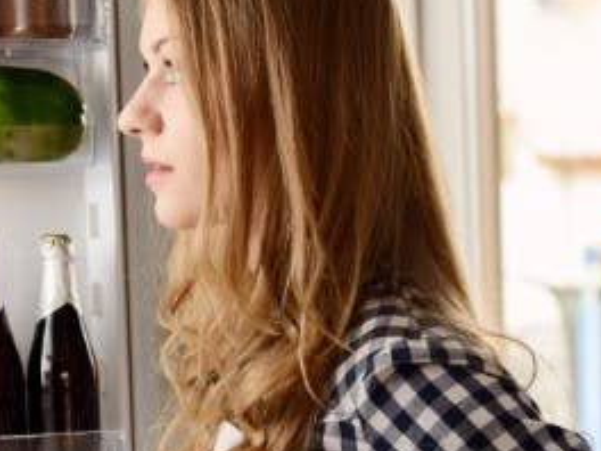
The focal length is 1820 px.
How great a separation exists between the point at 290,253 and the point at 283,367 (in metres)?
0.10

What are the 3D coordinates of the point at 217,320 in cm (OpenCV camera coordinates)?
(-6, 7, 139)

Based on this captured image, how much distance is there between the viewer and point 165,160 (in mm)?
1370

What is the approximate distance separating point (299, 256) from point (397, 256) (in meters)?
0.09

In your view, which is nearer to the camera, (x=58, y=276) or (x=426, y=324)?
(x=426, y=324)

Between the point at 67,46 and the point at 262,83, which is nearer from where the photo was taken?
the point at 262,83

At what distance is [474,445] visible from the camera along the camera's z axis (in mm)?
1115

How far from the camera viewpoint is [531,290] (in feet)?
8.10

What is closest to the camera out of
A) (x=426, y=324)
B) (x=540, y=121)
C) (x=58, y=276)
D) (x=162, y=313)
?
(x=426, y=324)

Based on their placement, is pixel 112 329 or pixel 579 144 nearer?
pixel 112 329

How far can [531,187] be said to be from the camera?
8.20ft

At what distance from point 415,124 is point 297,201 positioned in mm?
138

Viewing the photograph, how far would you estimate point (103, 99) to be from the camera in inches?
77.3

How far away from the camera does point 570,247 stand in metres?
2.68

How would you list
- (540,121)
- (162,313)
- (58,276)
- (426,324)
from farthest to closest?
(540,121) → (58,276) → (162,313) → (426,324)

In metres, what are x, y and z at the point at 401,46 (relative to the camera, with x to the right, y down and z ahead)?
(0.08, -0.13, 1.37)

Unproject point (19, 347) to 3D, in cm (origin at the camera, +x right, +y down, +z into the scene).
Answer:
(-31, 13, 198)

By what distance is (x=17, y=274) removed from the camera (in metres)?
2.00

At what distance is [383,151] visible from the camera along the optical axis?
1.34 m

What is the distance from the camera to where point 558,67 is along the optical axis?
8.55 ft

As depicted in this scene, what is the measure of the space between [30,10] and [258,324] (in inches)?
26.2

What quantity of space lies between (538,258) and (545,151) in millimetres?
216

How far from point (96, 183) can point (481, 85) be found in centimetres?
57
